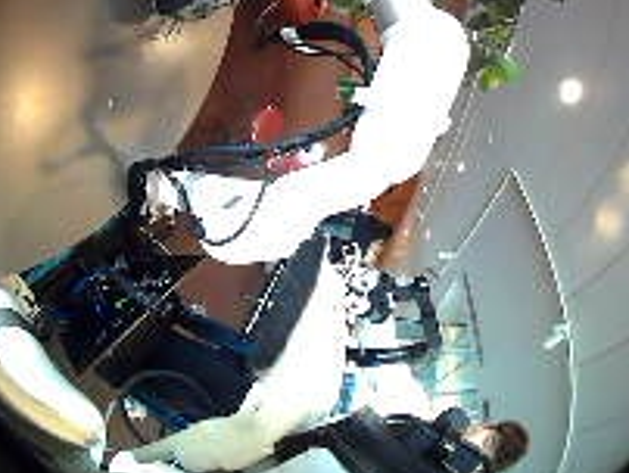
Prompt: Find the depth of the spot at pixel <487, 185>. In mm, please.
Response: 2902 mm

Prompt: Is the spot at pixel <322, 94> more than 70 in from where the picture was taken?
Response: yes

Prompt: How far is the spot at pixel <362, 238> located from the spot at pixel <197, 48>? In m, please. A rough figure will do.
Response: 2.53 m

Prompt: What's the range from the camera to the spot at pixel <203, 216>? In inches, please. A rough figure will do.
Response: 16 in

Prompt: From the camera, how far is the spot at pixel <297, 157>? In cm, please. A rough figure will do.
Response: 166 cm

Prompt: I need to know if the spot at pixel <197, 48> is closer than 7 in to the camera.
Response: no

